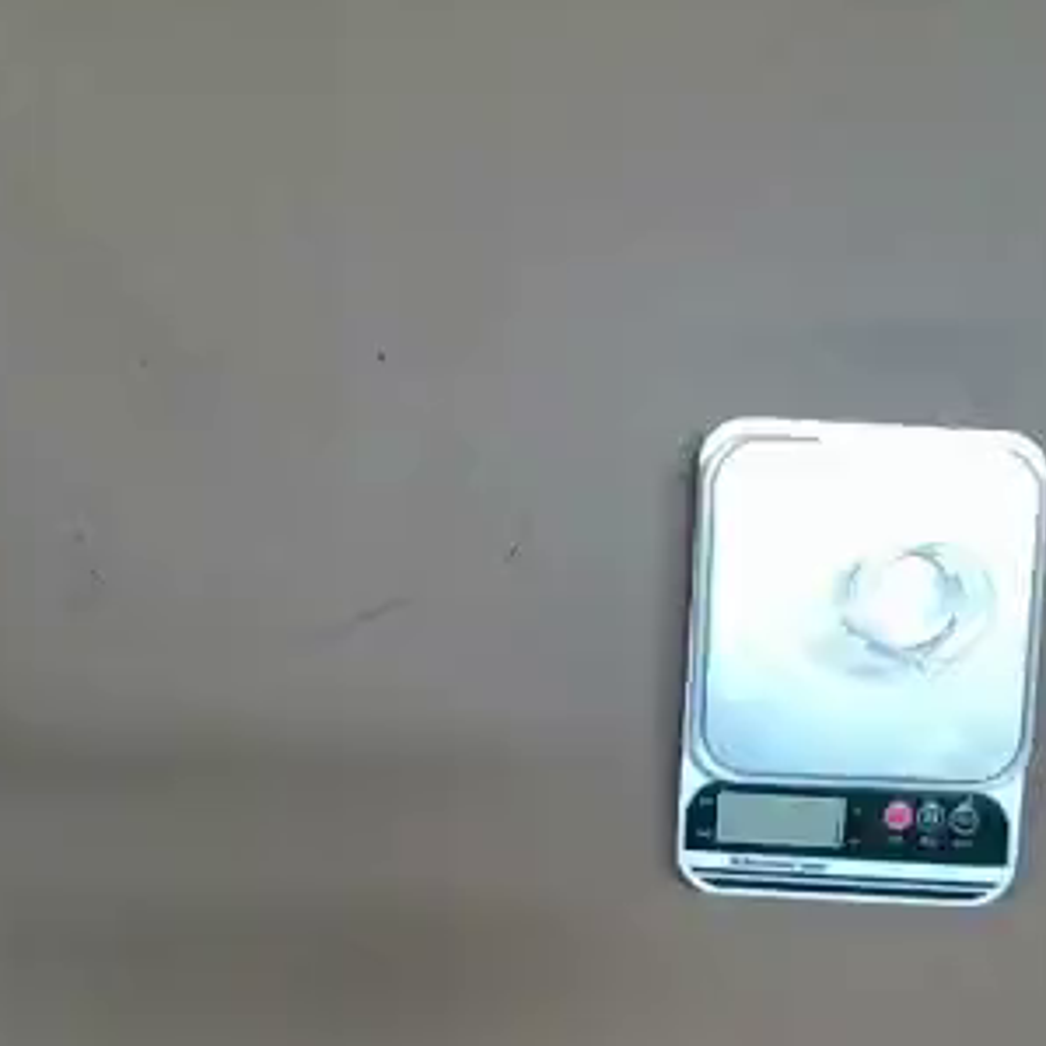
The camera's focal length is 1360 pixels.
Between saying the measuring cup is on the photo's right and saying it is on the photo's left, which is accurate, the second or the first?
the first
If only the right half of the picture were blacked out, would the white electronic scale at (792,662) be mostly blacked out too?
yes
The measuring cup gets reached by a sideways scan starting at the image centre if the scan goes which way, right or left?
right
